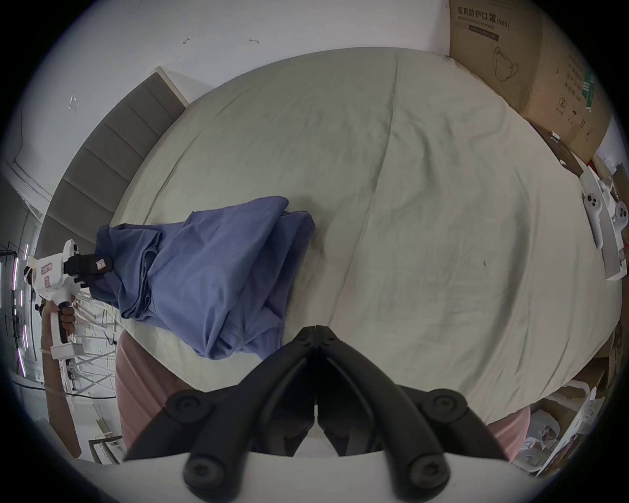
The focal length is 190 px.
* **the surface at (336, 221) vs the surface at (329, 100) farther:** The surface at (329, 100)
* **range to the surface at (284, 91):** 348 mm
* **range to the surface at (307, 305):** 166 mm
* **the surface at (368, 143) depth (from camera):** 216 mm
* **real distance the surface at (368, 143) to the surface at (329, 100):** 165 mm
